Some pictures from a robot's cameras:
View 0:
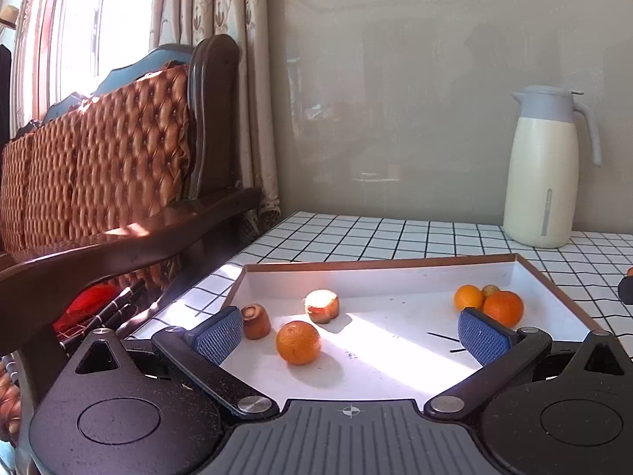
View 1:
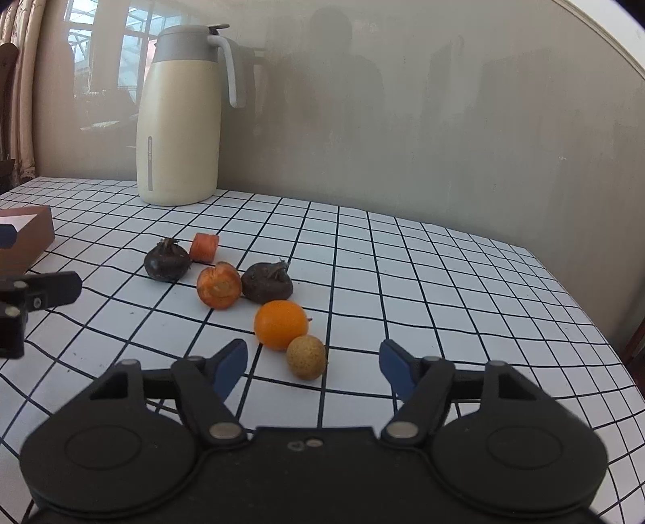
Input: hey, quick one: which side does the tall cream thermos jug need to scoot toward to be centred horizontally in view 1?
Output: right
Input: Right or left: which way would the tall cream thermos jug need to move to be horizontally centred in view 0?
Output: left
